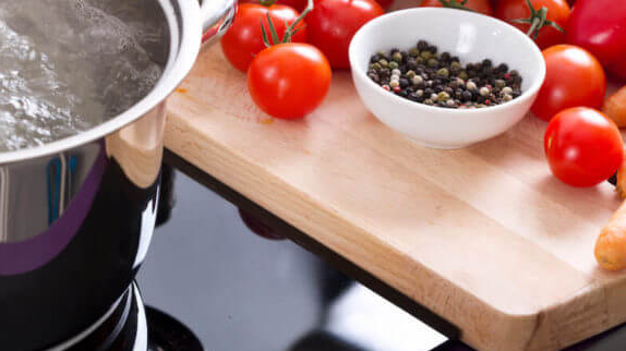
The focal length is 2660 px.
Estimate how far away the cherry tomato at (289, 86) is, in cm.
132.1
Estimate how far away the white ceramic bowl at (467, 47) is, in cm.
133.6
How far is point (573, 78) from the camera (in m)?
1.338
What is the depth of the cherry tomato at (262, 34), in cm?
136.2
